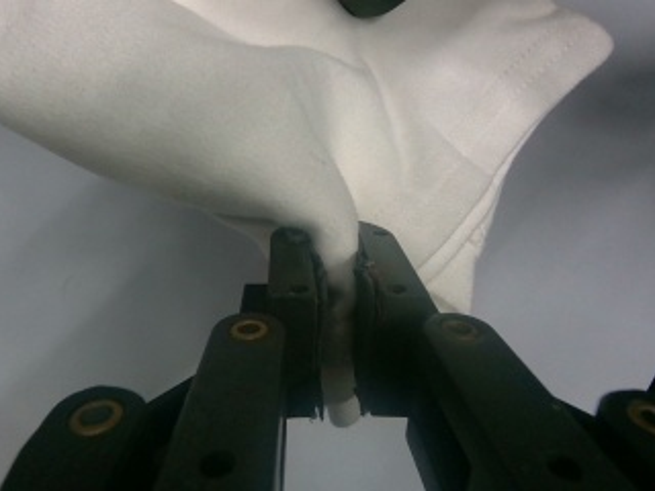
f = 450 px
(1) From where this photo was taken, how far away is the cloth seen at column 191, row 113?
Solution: around 74 mm
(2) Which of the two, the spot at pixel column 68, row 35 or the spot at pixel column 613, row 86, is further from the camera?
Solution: the spot at pixel column 613, row 86
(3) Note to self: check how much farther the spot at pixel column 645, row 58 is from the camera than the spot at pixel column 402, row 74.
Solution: around 188 mm
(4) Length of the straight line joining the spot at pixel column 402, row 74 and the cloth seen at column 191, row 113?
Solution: around 54 mm
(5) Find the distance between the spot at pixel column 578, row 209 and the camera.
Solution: around 255 mm
